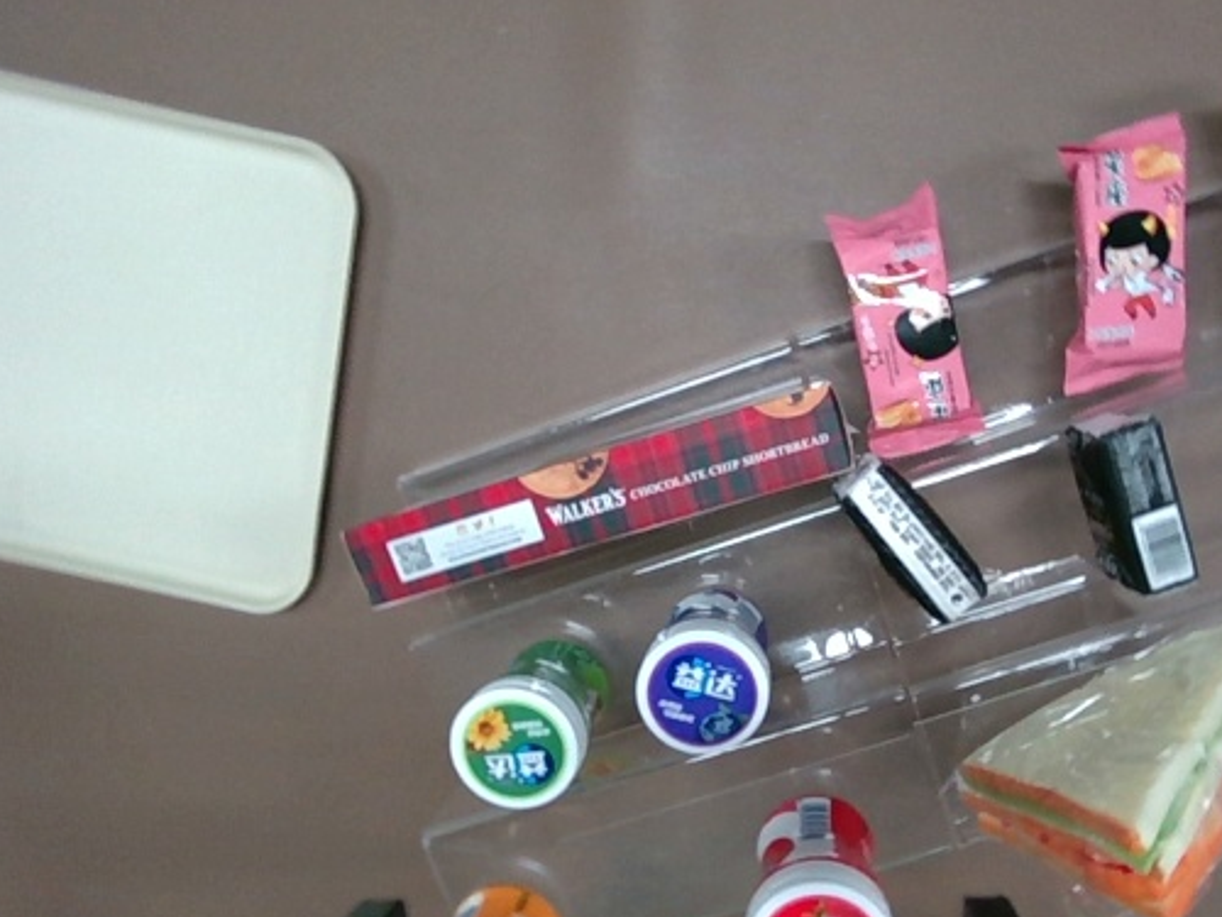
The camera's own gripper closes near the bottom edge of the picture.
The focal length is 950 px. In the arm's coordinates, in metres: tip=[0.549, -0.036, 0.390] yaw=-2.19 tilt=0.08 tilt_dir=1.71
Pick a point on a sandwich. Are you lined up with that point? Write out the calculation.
Sandwich: at (1130, 778)
Where the gripper would land: (777, 557)
Offset right in the image ≈ 0.126 m
Offset up in the image ≈ -0.045 m
Image right, in the arm's axes = (cos(yaw), sin(yaw)) = (cos(-2.19), sin(-2.19)) = (-0.580, -0.814)
Image up, in the arm's axes = (-sin(yaw), cos(yaw)) = (0.814, -0.580)
Move = offset right × image right + offset up × image up = 0.126 × (-0.580, -0.814) + (-0.045) × (0.814, -0.580) = (-0.110, -0.076) m
New position = tip + move = (0.549, -0.036) + (-0.110, -0.076) = (0.439, -0.112) m
Distance to move = √((-0.110)² + (-0.076)²) = 0.134 m
Lined up (within 0.02 m)? 0.134 ≥ 0.02, so no
